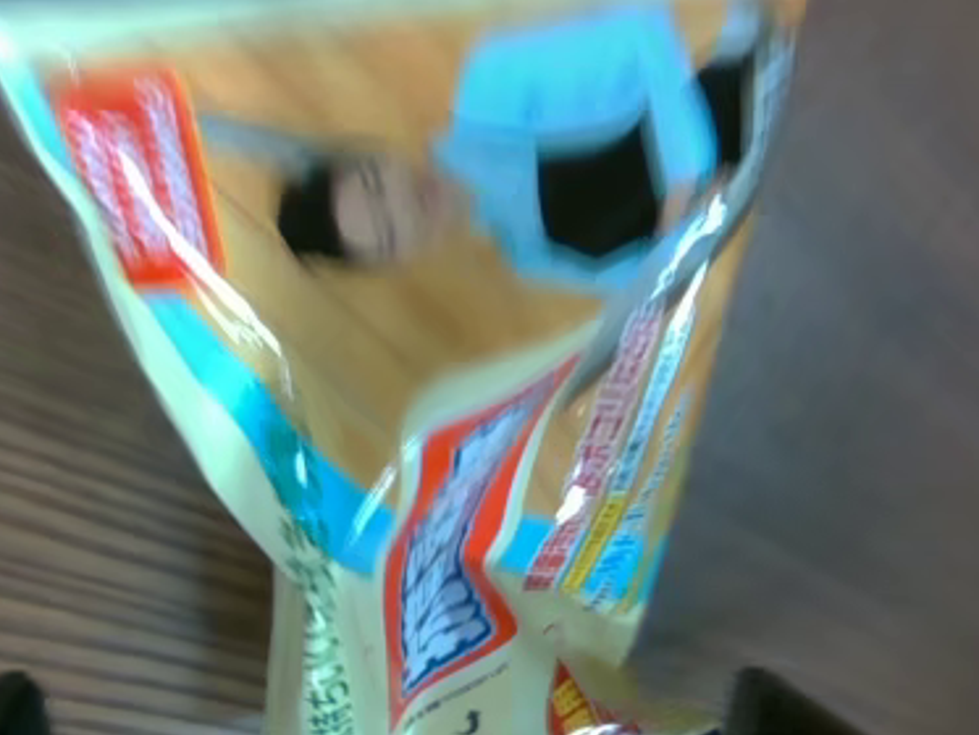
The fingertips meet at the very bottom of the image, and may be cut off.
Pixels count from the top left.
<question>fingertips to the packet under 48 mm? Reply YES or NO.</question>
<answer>NO.</answer>
